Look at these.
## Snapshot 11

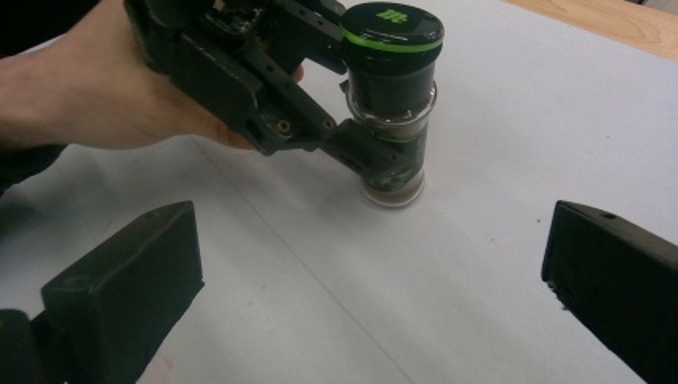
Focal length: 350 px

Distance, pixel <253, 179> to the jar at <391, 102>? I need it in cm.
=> 12.8cm.
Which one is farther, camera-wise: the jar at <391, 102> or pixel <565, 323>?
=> Pixel <565, 323>.
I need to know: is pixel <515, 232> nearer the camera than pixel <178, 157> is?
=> Yep.
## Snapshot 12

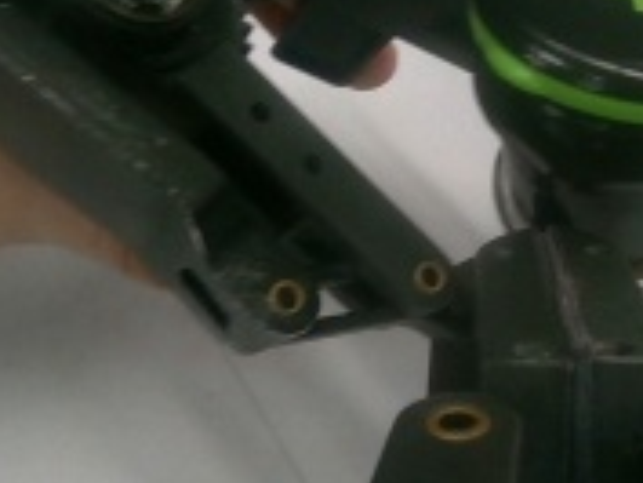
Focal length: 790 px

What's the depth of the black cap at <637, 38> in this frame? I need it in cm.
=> 8.2cm.
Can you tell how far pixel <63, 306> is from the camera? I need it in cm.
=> 23.6cm.
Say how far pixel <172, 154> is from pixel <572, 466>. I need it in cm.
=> 5.9cm.
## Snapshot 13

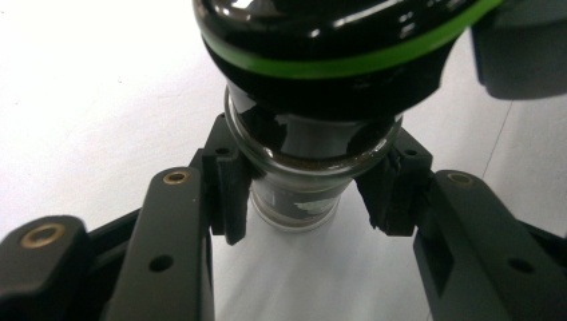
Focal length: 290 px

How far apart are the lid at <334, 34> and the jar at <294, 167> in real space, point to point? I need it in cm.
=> 3.4cm.
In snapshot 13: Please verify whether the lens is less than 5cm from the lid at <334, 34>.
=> Yep.
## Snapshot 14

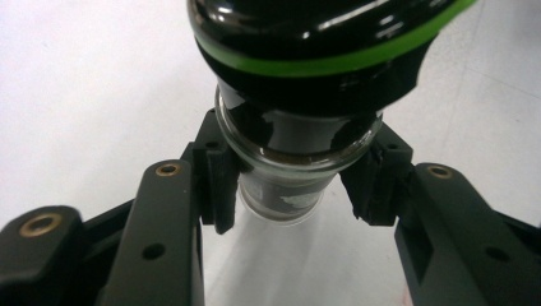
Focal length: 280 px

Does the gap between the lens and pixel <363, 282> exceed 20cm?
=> Nope.
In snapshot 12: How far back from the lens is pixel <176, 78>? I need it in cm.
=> 10.8cm.
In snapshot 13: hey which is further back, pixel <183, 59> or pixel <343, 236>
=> Pixel <183, 59>.
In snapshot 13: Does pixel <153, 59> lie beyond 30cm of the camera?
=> Nope.
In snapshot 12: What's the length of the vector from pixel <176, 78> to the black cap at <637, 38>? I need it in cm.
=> 5.9cm.
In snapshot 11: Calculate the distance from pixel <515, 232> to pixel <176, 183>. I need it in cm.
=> 22.2cm.
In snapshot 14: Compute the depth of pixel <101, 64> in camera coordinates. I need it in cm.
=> 19.7cm.
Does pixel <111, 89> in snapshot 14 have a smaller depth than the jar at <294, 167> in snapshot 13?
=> Nope.
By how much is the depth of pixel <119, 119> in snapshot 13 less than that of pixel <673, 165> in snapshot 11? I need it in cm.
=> 5.5cm.
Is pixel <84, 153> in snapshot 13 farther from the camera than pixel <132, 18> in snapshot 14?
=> Nope.
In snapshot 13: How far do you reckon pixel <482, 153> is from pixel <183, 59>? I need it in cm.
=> 17.2cm.
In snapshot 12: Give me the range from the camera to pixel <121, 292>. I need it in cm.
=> 23.3cm.
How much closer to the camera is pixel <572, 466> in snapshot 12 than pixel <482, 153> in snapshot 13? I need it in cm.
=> 7.7cm.
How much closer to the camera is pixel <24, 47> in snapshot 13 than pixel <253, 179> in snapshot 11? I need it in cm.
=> 6.8cm.
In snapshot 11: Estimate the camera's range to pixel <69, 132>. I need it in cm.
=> 16.2cm.
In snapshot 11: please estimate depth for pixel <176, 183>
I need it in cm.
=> 24.5cm.
